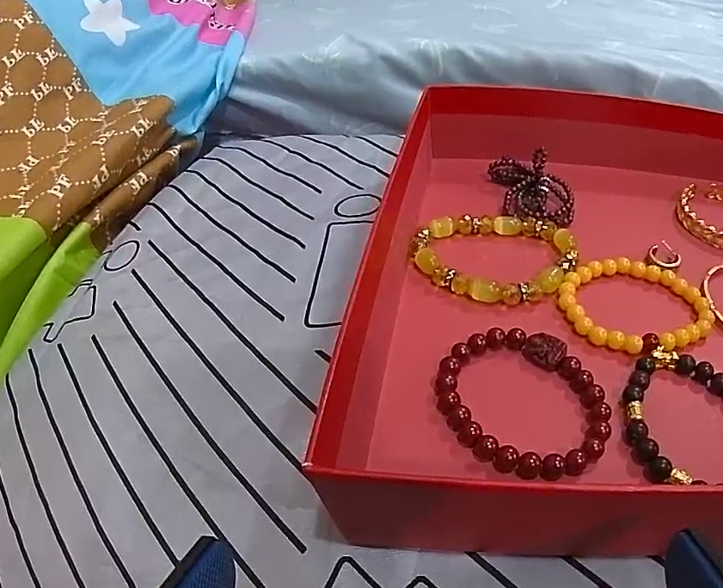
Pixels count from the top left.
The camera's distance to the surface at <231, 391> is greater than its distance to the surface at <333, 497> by 0.079m.
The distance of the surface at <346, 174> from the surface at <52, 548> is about 0.251m.
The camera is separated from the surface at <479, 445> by 0.163m.
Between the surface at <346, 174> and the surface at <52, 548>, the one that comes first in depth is the surface at <52, 548>.
